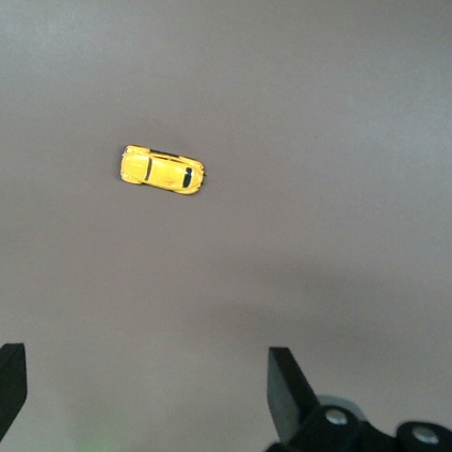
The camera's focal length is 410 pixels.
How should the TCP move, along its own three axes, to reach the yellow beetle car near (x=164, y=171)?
Left: 0.1in, up: 2.4in, forward: 14.2in
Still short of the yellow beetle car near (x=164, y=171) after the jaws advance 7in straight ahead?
Yes
